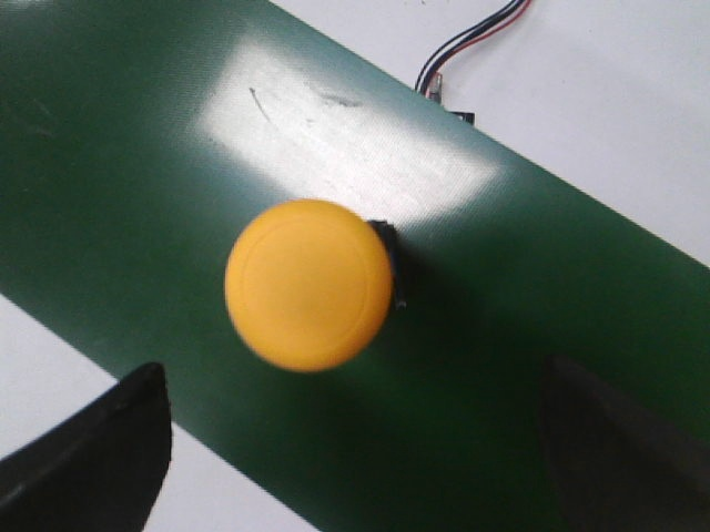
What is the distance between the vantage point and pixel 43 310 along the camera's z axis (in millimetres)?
208

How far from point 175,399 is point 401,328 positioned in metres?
0.087

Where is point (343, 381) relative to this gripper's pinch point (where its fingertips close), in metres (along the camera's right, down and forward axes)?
(-0.006, 0.014, 0.079)

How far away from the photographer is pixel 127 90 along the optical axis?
0.674 ft

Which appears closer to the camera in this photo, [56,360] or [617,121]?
[617,121]

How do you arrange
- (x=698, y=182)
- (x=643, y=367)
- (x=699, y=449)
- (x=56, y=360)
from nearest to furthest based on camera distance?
(x=699, y=449) < (x=643, y=367) < (x=698, y=182) < (x=56, y=360)

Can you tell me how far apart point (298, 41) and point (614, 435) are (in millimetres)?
164

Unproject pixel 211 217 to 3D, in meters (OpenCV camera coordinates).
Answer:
(-0.052, -0.013, 0.201)

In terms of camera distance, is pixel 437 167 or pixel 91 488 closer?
pixel 91 488

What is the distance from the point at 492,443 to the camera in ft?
0.620

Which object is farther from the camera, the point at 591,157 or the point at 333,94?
the point at 591,157

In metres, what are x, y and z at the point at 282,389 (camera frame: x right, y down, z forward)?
(-0.025, 0.049, 0.198)

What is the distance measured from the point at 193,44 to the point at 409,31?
10.3cm

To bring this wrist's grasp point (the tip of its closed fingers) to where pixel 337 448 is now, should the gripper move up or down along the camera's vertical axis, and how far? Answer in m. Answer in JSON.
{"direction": "down", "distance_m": 0.038}

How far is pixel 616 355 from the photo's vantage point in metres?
0.184

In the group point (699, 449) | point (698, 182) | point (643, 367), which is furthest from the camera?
point (698, 182)

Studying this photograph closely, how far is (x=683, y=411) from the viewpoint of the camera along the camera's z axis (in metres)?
0.181

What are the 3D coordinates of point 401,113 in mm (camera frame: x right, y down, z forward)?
(17, -49, 193)

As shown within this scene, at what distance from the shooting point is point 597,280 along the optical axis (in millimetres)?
185

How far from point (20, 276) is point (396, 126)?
15.2cm

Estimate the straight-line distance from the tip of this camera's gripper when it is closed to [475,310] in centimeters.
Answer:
8.4

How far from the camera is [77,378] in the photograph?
280mm

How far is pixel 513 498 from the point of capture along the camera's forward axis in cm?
18.8

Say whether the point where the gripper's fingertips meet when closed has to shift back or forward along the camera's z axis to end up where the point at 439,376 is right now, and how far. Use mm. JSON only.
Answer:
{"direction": "forward", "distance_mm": 74}

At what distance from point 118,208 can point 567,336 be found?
6.59 inches

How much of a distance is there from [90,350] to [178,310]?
0.037m

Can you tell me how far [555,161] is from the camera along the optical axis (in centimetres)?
24.9
